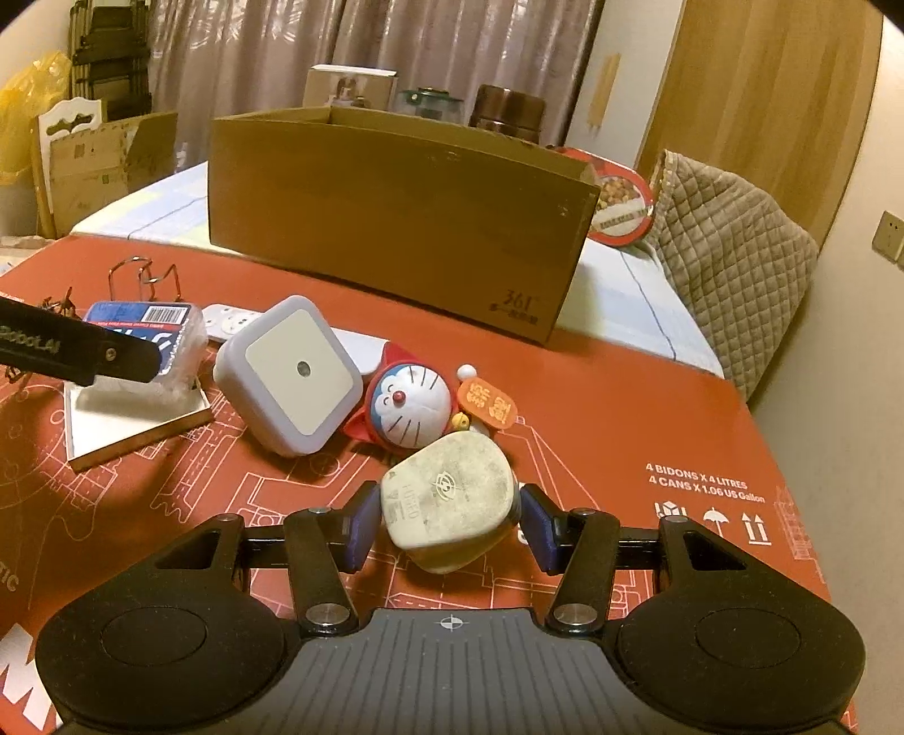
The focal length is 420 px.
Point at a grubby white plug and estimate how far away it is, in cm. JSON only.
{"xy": [450, 504], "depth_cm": 12.8}
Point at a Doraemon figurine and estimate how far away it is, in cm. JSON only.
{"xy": [410, 407], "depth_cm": 18.4}
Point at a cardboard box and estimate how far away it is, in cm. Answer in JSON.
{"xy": [396, 210], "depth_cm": 28.5}
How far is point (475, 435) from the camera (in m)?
0.139
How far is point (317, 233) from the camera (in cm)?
31.4
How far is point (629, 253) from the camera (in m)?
0.594
